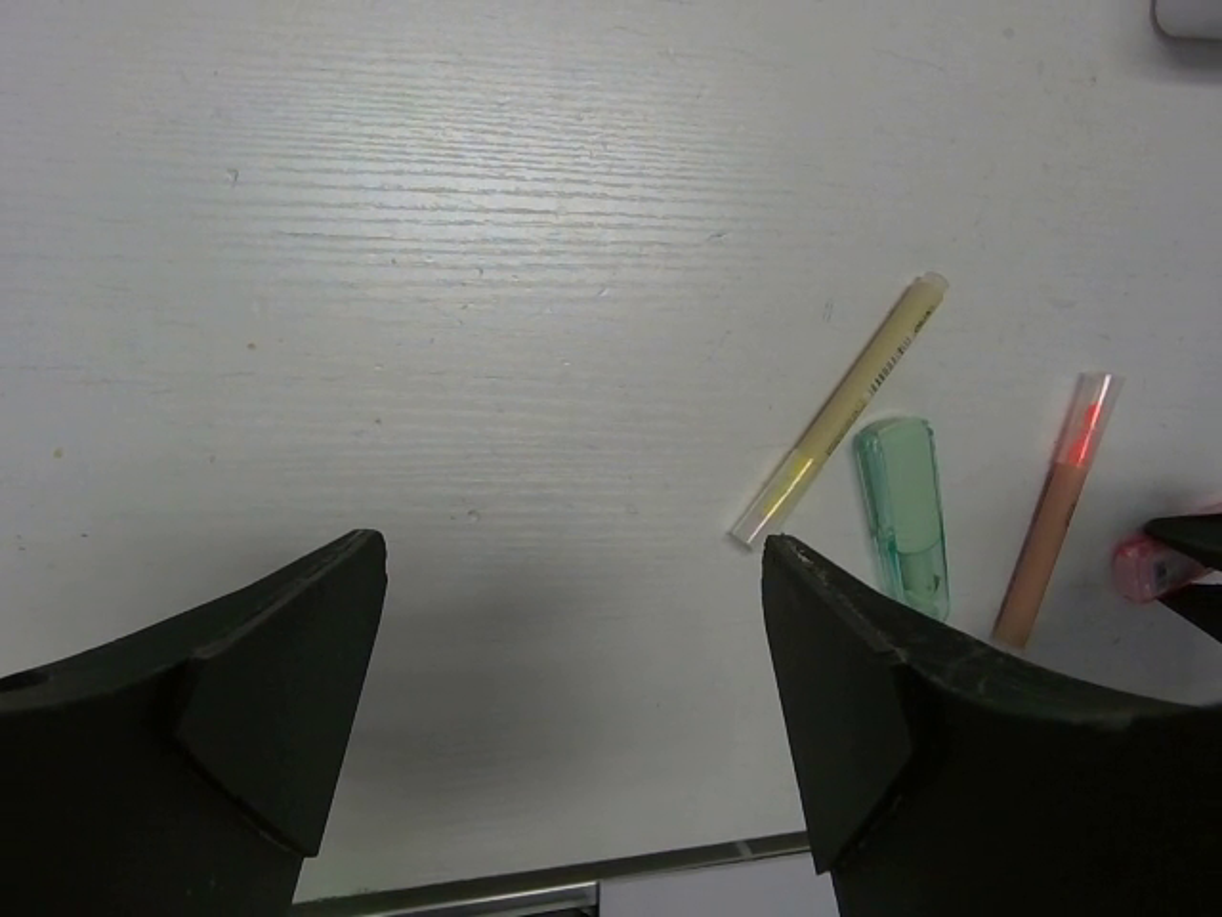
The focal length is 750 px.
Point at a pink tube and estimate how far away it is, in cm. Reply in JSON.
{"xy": [1144, 566], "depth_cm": 30.3}
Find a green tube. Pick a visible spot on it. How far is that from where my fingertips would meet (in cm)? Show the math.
Where the fingertips would meet: pixel (569, 550), depth: about 14.9 cm
Green tube: pixel (904, 514), depth: about 27.3 cm
Forward = object depth - fingertip depth = 27.3 - 14.9 = 12.4 cm
Right of the fingertips: about 11.8 cm
Down from the fingertips: about 0.1 cm
Distance = sqrt(forward^2 + right^2 + down^2) = sqrt(12.4^2 + 11.8^2 + 0.1^2) = 17.1 cm
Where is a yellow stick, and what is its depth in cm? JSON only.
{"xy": [842, 407], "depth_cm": 26.5}
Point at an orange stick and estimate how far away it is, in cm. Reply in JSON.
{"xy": [1053, 512], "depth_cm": 29.3}
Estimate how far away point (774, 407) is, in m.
0.27
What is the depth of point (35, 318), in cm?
21.0
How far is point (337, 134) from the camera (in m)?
0.22
